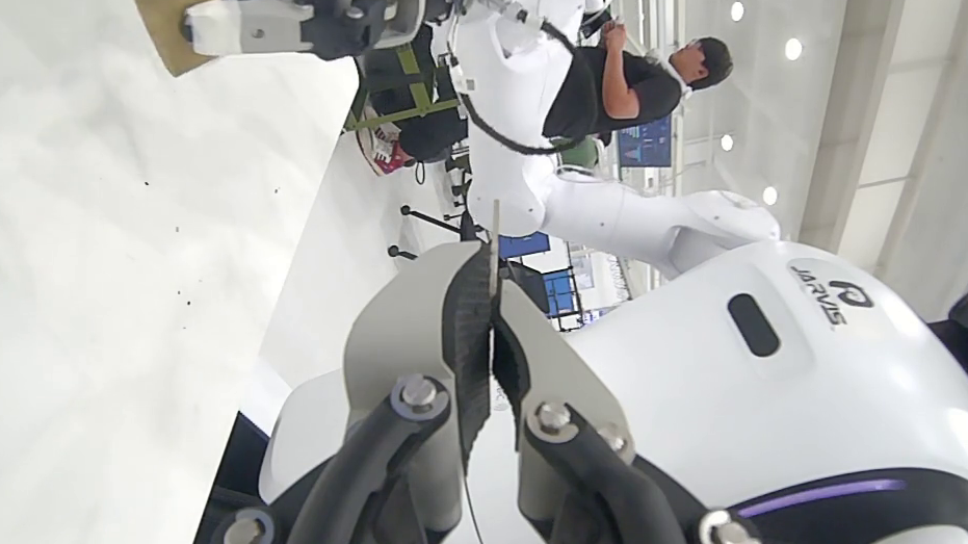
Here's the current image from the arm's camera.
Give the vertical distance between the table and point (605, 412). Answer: Point (605, 412) is 25 cm above the table.
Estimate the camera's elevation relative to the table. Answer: The camera is 25 cm above the table.
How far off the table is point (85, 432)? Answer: Measured up from the table, point (85, 432) is at 0 cm.
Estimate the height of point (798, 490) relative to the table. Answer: Measured up from the table, point (798, 490) is at 39 cm.
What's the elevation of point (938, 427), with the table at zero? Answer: Point (938, 427) is 49 cm above the table.
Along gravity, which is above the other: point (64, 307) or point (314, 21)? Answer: Of point (64, 307) and point (314, 21), point (314, 21) is higher.
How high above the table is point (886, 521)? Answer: Point (886, 521) is 44 cm above the table.
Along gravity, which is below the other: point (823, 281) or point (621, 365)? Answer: The one that's lower is point (621, 365).
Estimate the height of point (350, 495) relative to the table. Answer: Relative to the table, the height of point (350, 495) is 21 cm.
